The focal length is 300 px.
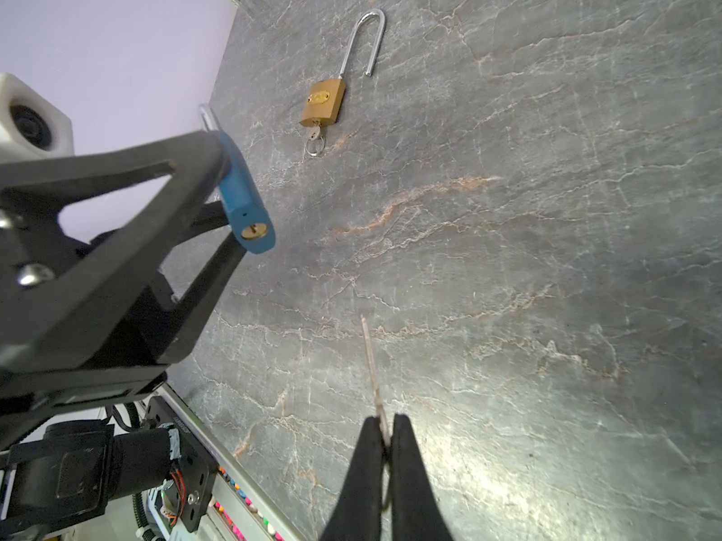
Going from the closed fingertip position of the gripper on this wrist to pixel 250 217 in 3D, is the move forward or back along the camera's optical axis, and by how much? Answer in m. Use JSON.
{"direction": "forward", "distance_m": 0.030}

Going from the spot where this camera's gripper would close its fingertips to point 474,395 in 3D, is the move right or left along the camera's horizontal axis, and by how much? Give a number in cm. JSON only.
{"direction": "right", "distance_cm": 6.9}

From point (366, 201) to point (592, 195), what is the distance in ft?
0.59

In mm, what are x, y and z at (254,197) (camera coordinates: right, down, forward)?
(-42, -28, 126)

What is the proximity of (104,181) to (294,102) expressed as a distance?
35.3 centimetres

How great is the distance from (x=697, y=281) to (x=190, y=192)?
23.1cm

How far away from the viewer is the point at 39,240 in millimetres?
105

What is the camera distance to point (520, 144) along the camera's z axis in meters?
0.21

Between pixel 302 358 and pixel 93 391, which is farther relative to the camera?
pixel 302 358

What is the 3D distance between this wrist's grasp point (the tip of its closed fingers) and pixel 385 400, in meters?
0.15

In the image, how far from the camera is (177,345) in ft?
0.47

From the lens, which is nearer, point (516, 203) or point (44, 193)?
point (44, 193)

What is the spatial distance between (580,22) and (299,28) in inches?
15.25

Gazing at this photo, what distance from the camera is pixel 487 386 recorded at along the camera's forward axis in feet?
0.64

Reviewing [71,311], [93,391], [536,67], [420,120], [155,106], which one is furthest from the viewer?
[155,106]

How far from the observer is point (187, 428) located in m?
0.41

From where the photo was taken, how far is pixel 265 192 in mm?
414

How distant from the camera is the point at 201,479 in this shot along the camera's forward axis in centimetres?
36.5

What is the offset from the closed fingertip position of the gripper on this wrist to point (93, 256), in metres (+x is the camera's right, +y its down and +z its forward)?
(-0.088, -0.052, 0.004)

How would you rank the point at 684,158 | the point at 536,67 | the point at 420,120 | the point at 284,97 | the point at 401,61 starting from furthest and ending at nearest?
the point at 284,97
the point at 401,61
the point at 420,120
the point at 536,67
the point at 684,158

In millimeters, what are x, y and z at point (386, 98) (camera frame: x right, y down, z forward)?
(28, -163, 301)

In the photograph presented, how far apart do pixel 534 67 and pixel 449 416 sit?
0.797 ft

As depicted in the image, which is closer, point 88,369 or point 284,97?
point 88,369

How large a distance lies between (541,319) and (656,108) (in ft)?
0.44

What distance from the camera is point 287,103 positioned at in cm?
42.6

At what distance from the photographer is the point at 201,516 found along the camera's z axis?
1.178 feet

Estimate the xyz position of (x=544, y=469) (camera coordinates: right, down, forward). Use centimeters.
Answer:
(10.4, 10.5, 16.7)
